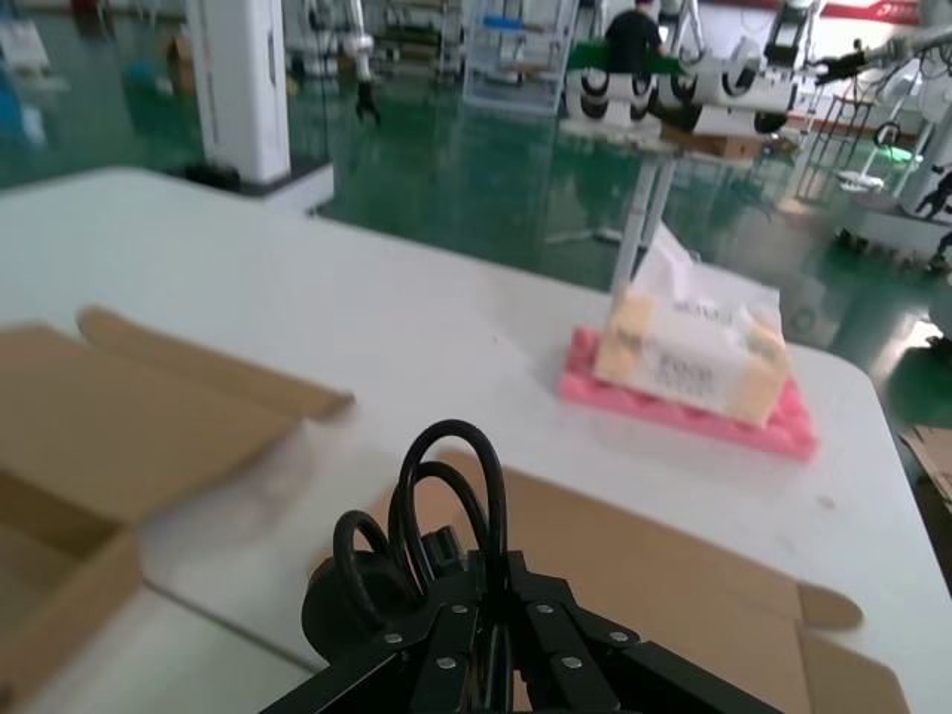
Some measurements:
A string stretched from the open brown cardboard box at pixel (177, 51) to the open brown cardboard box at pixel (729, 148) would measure 423.9cm.
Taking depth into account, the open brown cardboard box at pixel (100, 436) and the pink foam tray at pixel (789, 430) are 54.5cm apart.
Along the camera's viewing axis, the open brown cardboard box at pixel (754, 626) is 34.8cm out.
